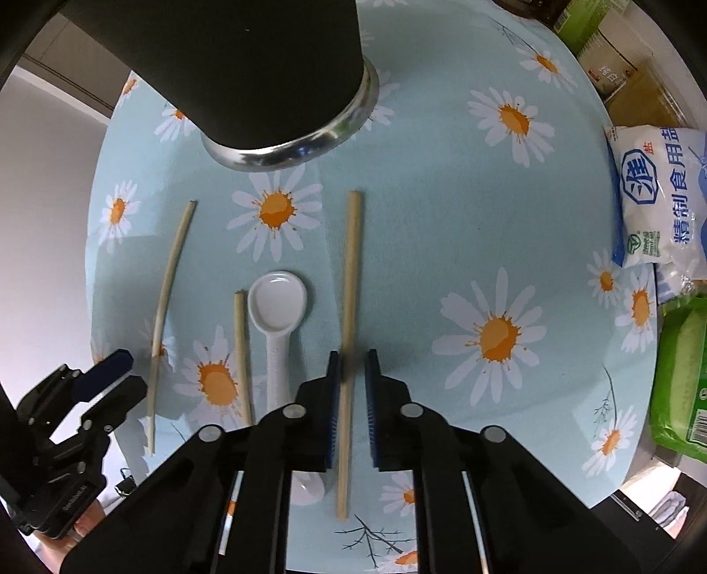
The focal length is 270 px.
How far back from the lens is the surface at [232, 202]?
5.5in
How far off is the surface at [214, 275] from whoever took this picture?
5.5in
Find the distance between the surface at [152, 276] and the camera.
5.7in
The surface at [423, 391] is how far from the camera?
5.0in
